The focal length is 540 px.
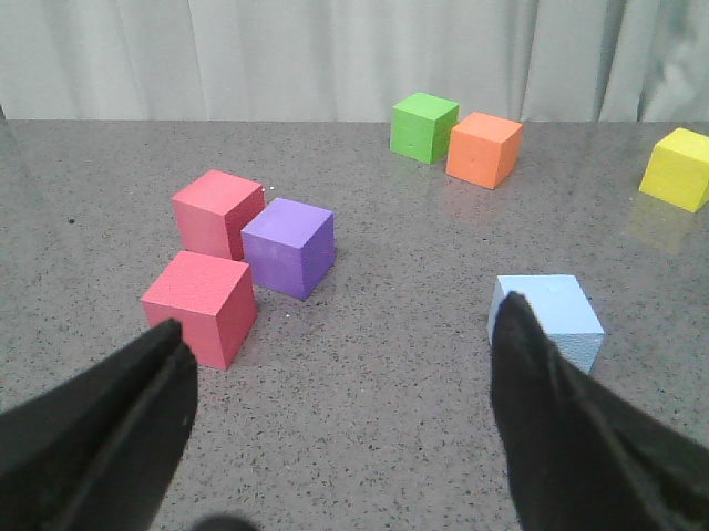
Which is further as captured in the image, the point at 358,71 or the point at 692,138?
the point at 358,71

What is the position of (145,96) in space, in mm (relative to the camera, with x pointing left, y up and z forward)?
(293, 202, 765)

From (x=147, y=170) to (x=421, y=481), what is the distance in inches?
19.58

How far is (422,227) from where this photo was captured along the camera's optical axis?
22.52 inches

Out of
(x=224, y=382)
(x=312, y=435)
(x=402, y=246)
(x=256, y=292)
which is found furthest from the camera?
(x=402, y=246)

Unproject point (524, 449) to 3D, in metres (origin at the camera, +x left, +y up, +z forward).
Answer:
(-0.030, -0.037, 0.097)

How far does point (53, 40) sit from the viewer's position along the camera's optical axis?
2.378 ft

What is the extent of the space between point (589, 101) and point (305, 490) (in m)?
0.642

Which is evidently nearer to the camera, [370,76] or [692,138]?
[692,138]

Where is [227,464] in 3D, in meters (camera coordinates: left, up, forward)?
(0.085, -0.148, 0.363)

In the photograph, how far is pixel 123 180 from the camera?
65.1cm

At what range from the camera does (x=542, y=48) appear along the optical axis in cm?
70.4

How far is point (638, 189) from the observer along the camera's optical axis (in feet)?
2.057

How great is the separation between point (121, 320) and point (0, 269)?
154 millimetres

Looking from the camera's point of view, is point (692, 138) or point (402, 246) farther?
point (692, 138)

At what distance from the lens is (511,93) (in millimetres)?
751

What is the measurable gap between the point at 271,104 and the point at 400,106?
0.200 m

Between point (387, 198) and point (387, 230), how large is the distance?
0.061 meters

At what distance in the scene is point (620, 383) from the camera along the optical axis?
413 mm

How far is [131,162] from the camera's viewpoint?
0.687 metres

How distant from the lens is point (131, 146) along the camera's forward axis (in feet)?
2.362

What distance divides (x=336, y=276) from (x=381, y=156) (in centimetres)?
23.9

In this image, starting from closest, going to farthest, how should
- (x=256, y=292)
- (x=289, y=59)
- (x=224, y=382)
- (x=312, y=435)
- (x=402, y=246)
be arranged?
(x=312, y=435) < (x=224, y=382) < (x=256, y=292) < (x=402, y=246) < (x=289, y=59)
